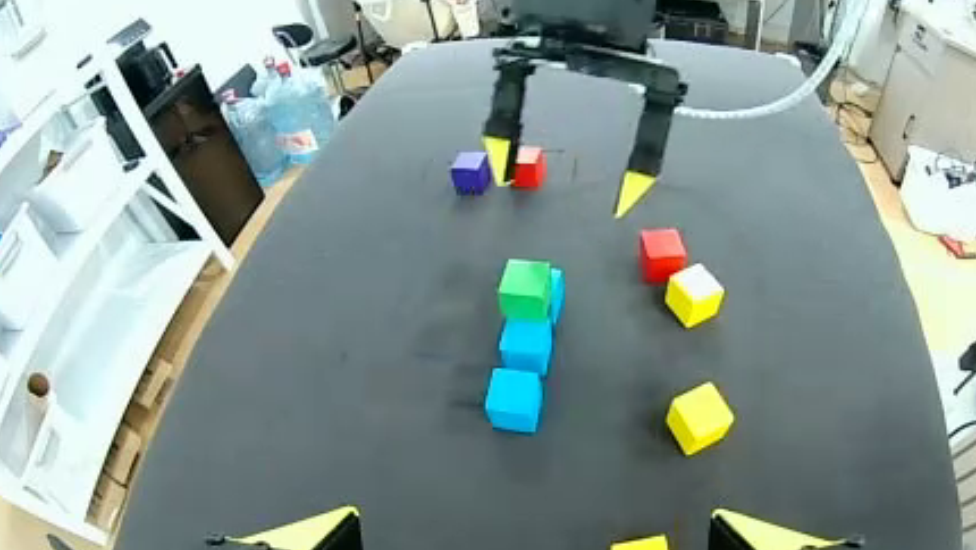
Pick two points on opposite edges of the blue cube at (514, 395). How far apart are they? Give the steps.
Physical size: about 3.9 cm
Endpoints: (509, 431), (518, 372)
Apparent size = sqrt((518 - 509)^2 + (431 - 372)^2) = 60 px
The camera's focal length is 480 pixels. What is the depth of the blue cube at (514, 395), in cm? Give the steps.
Distance from the camera = focal length * physical size / apparent size = 480 * 3.9 / 60 = 31.2 cm
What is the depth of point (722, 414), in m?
0.279
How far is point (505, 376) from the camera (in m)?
0.313
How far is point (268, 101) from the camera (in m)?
1.690
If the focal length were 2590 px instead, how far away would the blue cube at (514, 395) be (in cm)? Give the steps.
Distance from the camera = focal length * physical size / apparent size = 2590 * 3.9 / 60 = 168.3 cm
